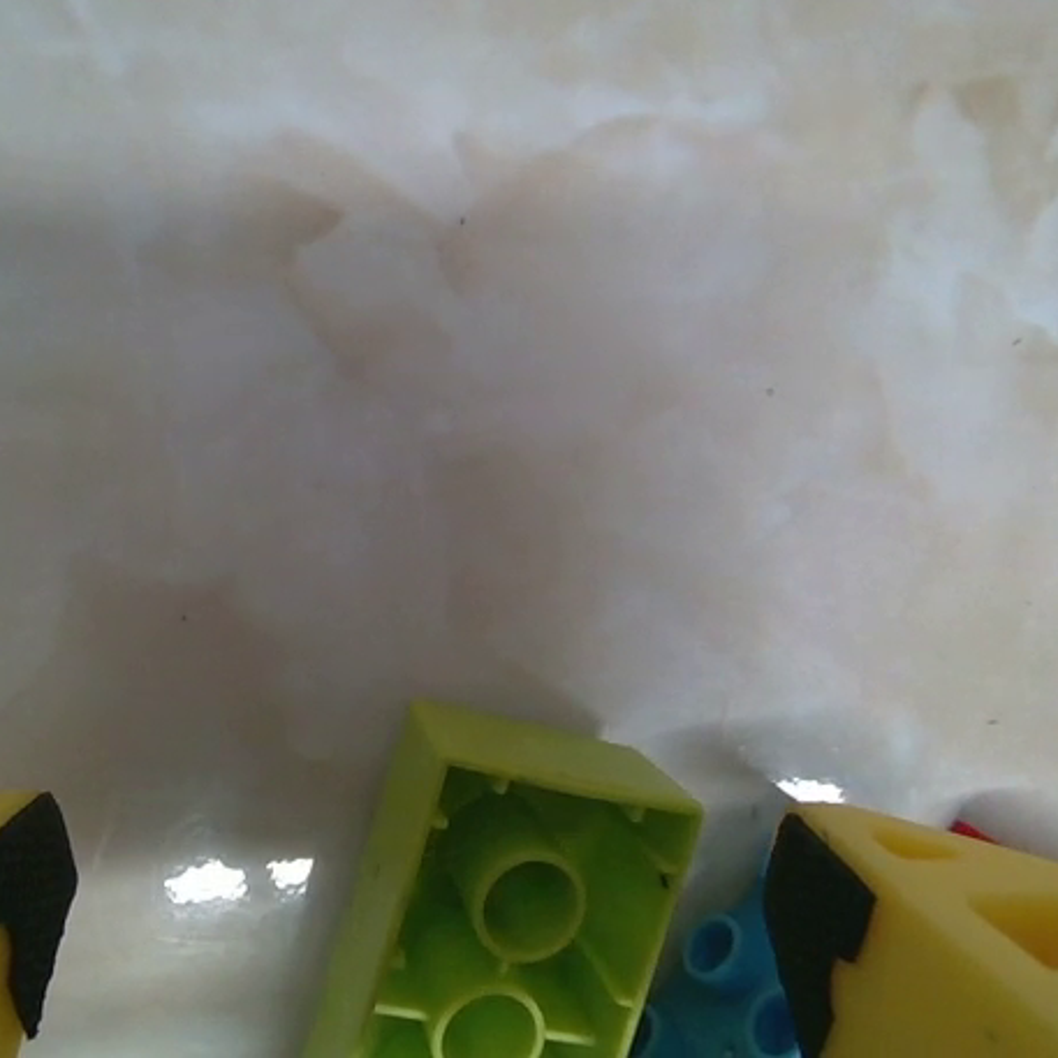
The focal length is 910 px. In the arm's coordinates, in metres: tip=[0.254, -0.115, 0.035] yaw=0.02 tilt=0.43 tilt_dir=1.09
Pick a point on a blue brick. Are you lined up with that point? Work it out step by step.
Blue brick: pixel (725, 989)
Where the gripper would land: (397, 805)
Gap right in the image ≈ 0.044 m
Gap up in the image ≈ -0.030 m
Image right, in the arm's axes = (cos(yaw), sin(yaw)) = (cos(0.02), sin(0.02)) = (1.000, 0.020)
Image up, in the arm's axes = (-sin(yaw), cos(yaw)) = (-0.020, 1.000)
Move = gap right × image right + gap up × image up = 0.044 × (1.000, 0.020) + (-0.030) × (-0.020, 1.000) = (0.045, -0.029) m
Target = tip + move = (0.254, -0.115) + (0.045, -0.029) = (0.299, -0.144) m
Length of the move = √(0.045² + (-0.029)²) = 0.054 m
Lined up (within 0.02 m)? 0.054 ≥ 0.02, so no
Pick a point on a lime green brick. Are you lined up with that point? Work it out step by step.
Lime green brick: pixel (505, 897)
Where the gripper would land: (397, 805)
Gap right in the image ≈ 0.013 m
Gap up in the image ≈ -0.011 m
Image right, in the arm's axes = (cos(yaw), sin(yaw)) = (cos(0.02), sin(0.02)) = (1.000, 0.020)
Image up, in the arm's axes = (-sin(yaw), cos(yaw)) = (-0.020, 1.000)
Move = gap right × image right + gap up × image up = 0.013 × (1.000, 0.020) + (-0.011) × (-0.020, 1.000) = (0.013, -0.011) m
Target = tip + move = (0.254, -0.115) + (0.013, -0.011) = (0.267, -0.126) m
Length of the move = √(0.013² + (-0.011)²) = 0.017 m
Lined up (within 0.02 m)? 0.017 < 0.02, so yes
